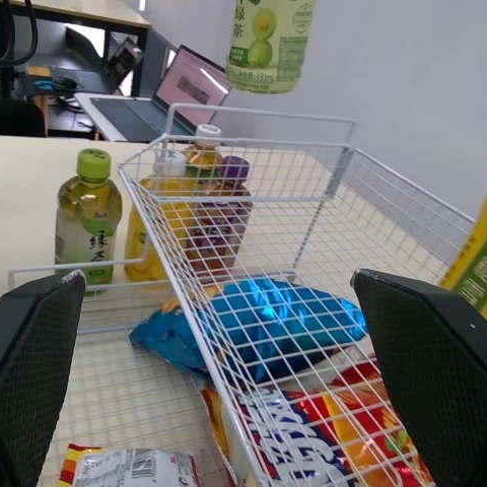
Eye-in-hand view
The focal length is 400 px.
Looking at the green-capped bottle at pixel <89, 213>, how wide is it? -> 2.2 in
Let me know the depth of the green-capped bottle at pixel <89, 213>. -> 14.0 in
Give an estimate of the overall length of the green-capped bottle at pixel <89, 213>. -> 4.2 in
